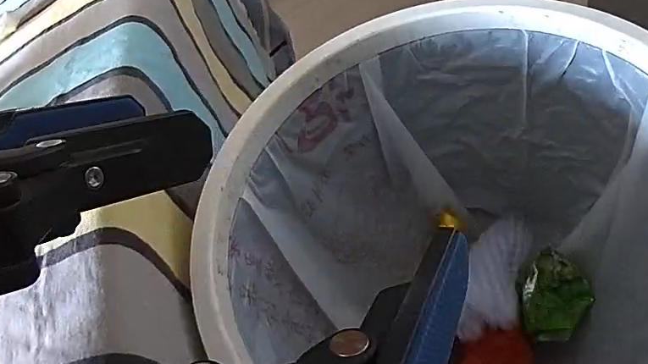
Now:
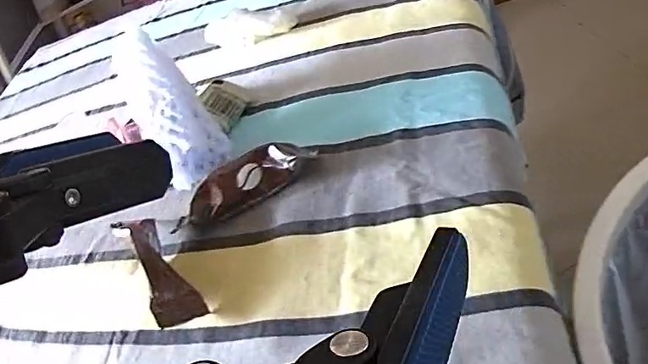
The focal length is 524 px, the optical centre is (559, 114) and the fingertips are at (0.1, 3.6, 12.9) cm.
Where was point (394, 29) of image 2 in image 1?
[85, 1]
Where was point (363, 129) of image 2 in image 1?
[32, 105]
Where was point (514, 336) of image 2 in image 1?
[85, 278]
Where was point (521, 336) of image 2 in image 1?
[90, 277]
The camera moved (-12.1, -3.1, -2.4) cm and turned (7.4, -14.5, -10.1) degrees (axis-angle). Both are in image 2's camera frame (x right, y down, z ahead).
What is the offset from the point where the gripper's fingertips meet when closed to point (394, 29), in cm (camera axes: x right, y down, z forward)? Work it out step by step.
Same point in image 1: (85, 1)
Lens distortion: too large to triangulate
Estimated depth ≈ 34.2 cm
Right of the camera ≈ -11.3 cm
Down from the camera ≈ -5.8 cm
From the fingertips = (right, down, depth) - fingertips = (-11.3, -5.8, 34.2) - (0.1, 3.6, 12.9) = (-11.4, -9.4, 21.3) cm
Is that point where the fingertips would close? no
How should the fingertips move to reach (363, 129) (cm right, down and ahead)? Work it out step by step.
Same point in image 1: (32, 105)
Lens distortion: too large to triangulate
Estimated depth ≈ 26.1 cm
Right of the camera ≈ -10.3 cm
Down from the camera ≈ 0.8 cm
From the fingertips = (right, down, depth) - fingertips = (-10.3, 0.8, 26.1) - (0.1, 3.6, 12.9) = (-10.4, -2.8, 13.2) cm
Is that point where the fingertips would close? no
